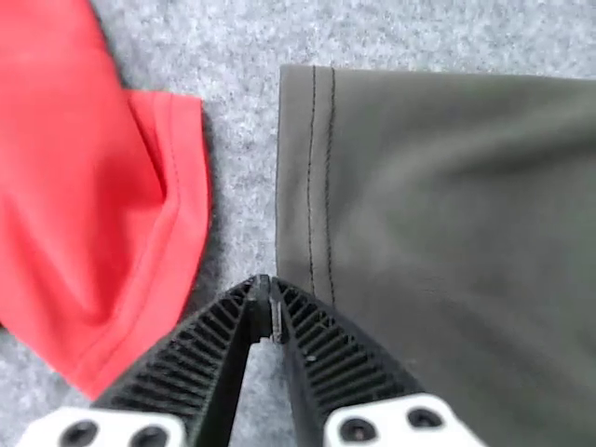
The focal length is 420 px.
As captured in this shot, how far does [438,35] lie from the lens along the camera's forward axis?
17.3 centimetres

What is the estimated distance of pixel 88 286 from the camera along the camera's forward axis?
12.5 cm

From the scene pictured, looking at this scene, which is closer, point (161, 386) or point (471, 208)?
point (161, 386)

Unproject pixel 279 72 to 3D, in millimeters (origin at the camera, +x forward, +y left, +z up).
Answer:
(164, 3, 56)

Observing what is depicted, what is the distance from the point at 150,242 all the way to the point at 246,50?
8.4 cm

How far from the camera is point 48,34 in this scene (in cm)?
14.5

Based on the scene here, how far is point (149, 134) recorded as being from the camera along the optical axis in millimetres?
151

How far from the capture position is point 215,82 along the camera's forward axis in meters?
0.164

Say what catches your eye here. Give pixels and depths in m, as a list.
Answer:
- red shirt (85, 186): 0.129 m
- olive shirt (447, 206): 0.147 m

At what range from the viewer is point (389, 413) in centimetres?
7.3

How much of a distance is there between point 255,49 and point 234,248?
0.257 feet

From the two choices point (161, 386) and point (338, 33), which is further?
point (338, 33)

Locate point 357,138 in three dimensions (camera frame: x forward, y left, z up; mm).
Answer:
(150, -25, 28)

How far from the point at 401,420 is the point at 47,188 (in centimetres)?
11.2

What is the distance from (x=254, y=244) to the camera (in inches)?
6.06

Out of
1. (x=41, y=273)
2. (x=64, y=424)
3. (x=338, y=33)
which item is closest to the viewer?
(x=64, y=424)

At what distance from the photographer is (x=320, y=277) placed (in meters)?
0.144
